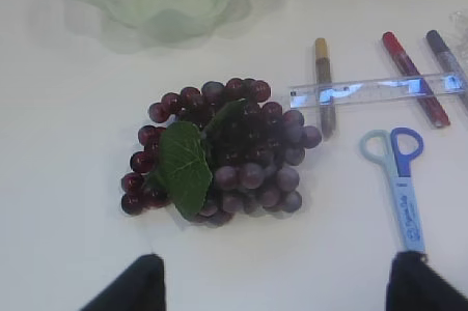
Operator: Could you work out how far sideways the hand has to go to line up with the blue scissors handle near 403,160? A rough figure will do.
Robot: Right by 11 centimeters.
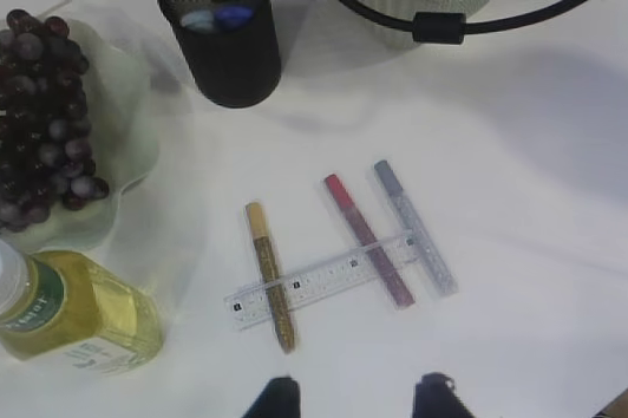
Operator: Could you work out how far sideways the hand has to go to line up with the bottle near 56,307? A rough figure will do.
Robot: Left by 16 centimeters.
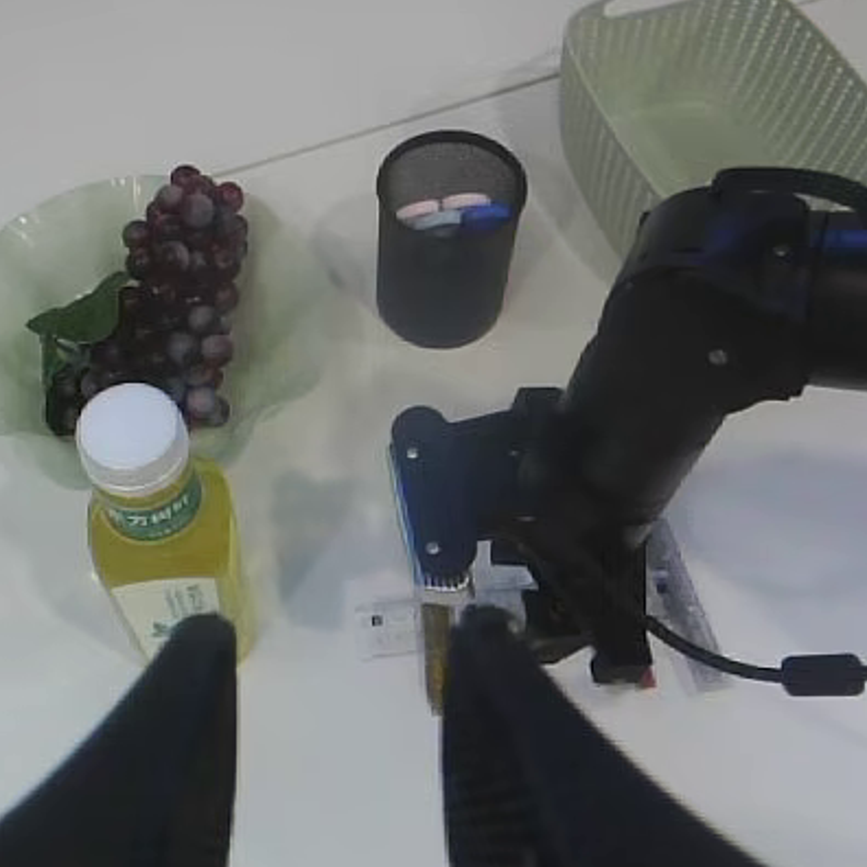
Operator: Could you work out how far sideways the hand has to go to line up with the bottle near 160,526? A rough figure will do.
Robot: Left by 7 centimeters.
